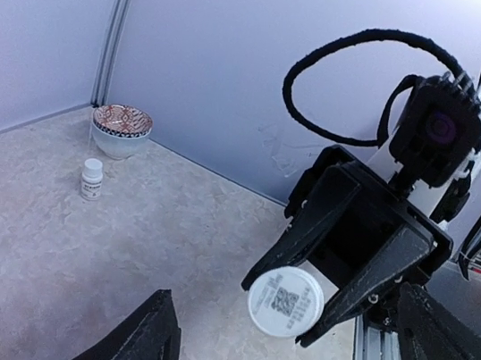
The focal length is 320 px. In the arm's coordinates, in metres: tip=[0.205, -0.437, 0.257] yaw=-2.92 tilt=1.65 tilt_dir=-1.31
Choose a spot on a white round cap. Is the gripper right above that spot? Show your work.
White round cap: at (285, 303)
Where the gripper would land: (279, 318)
Error right in the picture ≈ 0.001 m
Error up in the picture ≈ 0.005 m
Picture right, in the arm's axes = (cos(yaw), sin(yaw)) = (cos(-2.92), sin(-2.92)) = (-0.976, -0.220)
Picture up, in the arm's axes = (-sin(yaw), cos(yaw)) = (0.220, -0.976)
Move = error right · picture right + error up · picture up = 0.001 · (-0.976, -0.220) + 0.005 · (0.220, -0.976) = (0.000, -0.005) m
Target = tip + move = (0.205, -0.437) + (0.000, -0.005) = (0.205, -0.442) m
Distance to move = √(0.000² + (-0.005)²) = 0.005 m
Lined up (within 0.02 m)? 0.005 < 0.02, so yes
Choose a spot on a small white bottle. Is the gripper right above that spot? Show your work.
Small white bottle: at (92, 175)
Where the gripper would land: (279, 318)
Error right in the picture ≈ -0.229 m
Error up in the picture ≈ 0.295 m
Picture right, in the arm's axes = (cos(yaw), sin(yaw)) = (cos(-2.92), sin(-2.92)) = (-0.976, -0.220)
Picture up, in the arm's axes = (-sin(yaw), cos(yaw)) = (0.220, -0.976)
Move = error right · picture right + error up · picture up = -0.229 · (-0.976, -0.220) + 0.295 · (0.220, -0.976) = (0.288, -0.238) m
Target = tip + move = (0.205, -0.437) + (0.288, -0.238) = (0.493, -0.675) m
Distance to move = √(0.288² + (-0.238)²) = 0.374 m
Lined up (within 0.02 m)? 0.374 ≥ 0.02, so no
